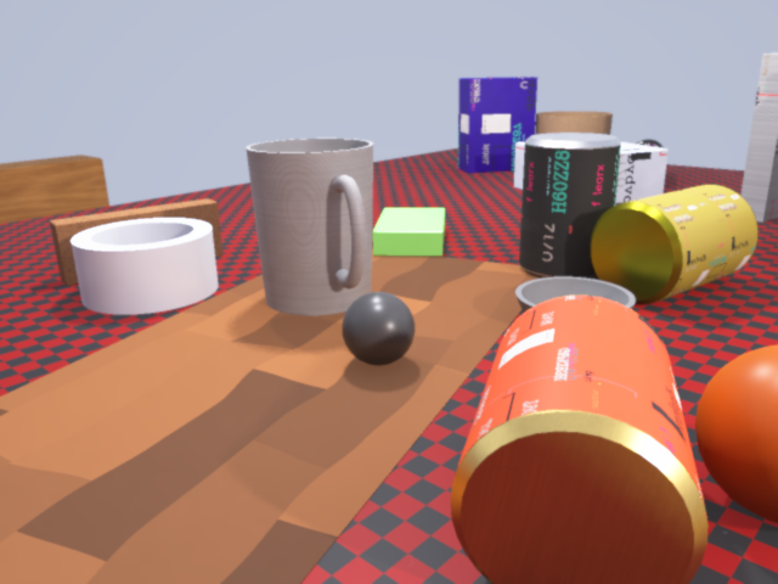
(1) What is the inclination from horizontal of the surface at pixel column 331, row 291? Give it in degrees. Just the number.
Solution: 88
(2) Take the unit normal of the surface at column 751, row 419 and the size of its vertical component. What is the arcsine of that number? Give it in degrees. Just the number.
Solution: 27
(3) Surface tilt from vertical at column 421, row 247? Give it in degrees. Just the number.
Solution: 0
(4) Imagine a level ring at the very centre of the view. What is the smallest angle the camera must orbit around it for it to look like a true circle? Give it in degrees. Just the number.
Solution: 71
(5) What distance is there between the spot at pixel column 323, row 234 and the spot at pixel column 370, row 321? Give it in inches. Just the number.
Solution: 4
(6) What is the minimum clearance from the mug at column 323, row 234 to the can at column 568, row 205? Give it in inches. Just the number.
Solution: 5
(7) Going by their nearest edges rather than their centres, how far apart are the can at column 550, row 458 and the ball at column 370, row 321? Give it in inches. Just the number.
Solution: 3
